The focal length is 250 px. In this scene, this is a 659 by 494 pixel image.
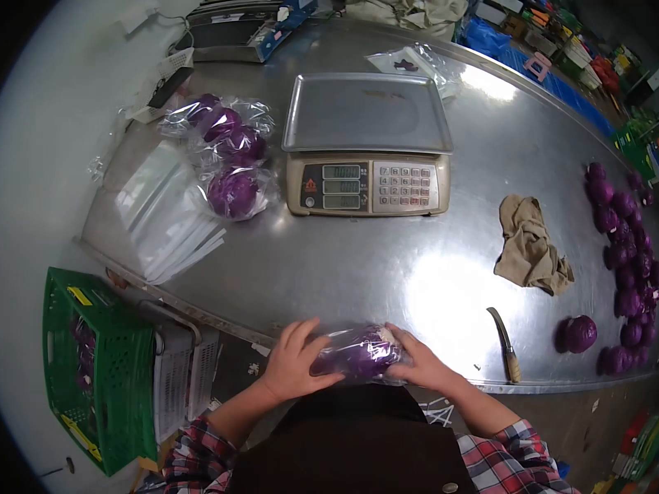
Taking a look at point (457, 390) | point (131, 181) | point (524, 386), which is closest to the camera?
point (457, 390)

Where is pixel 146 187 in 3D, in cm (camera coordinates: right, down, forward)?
(-54.9, -17.8, 59.2)

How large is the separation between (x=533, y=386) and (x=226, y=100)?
3.515ft

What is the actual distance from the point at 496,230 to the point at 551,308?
26.8 cm

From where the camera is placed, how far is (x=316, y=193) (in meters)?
0.50

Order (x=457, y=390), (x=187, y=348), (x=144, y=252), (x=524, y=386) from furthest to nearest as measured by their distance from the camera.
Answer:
1. (x=187, y=348)
2. (x=144, y=252)
3. (x=524, y=386)
4. (x=457, y=390)

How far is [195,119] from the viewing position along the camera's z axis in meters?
0.54

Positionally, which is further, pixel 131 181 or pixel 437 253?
pixel 131 181

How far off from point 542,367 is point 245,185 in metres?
0.81

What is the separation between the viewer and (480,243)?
50.0 centimetres

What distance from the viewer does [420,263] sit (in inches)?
19.53

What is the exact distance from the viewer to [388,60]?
2.075ft

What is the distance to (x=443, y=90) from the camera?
561 millimetres

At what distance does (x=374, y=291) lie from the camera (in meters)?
0.49

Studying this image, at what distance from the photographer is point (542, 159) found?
1.780 ft

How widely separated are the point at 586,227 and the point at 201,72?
143.9 cm

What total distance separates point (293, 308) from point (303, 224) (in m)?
0.18

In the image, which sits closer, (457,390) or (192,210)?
(457,390)

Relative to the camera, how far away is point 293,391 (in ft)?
1.10

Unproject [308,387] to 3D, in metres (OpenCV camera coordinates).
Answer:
(-0.035, 0.212, 0.342)

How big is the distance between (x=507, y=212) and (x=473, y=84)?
5.600 feet

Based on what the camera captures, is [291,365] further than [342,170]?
No

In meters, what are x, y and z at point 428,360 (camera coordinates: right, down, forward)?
(0.153, 0.180, 0.348)
